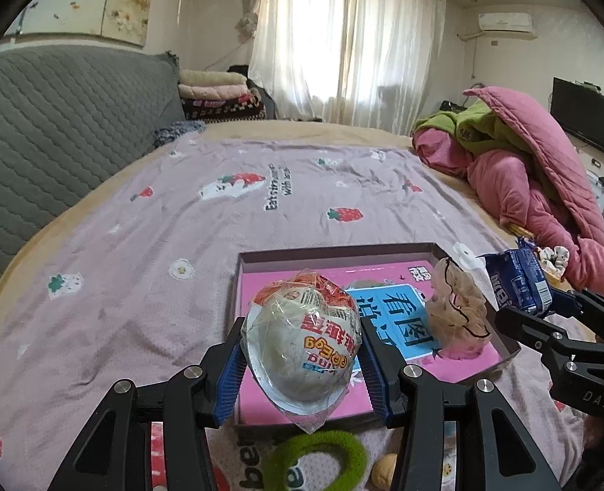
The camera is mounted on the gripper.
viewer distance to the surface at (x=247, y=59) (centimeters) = 203.3
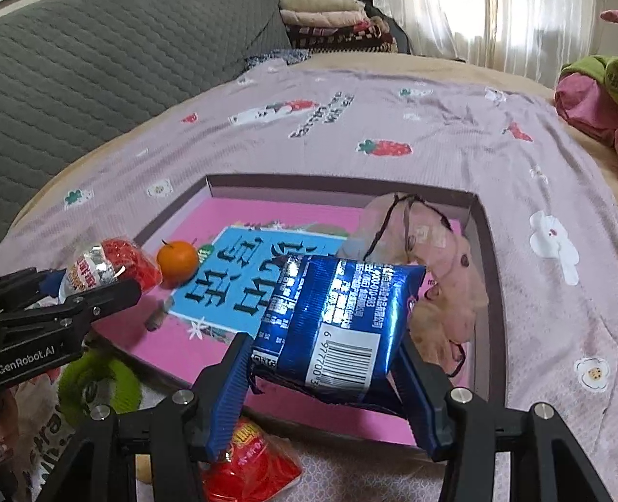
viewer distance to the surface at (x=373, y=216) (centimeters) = 16.2
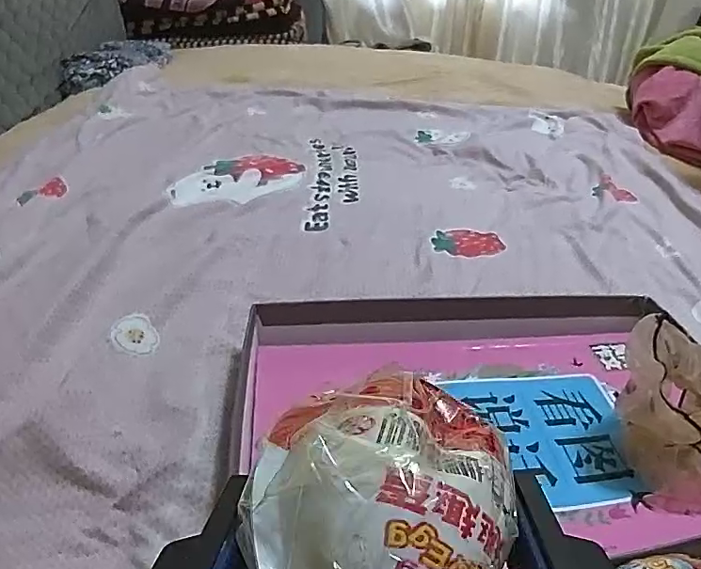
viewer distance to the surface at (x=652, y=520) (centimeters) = 25.1
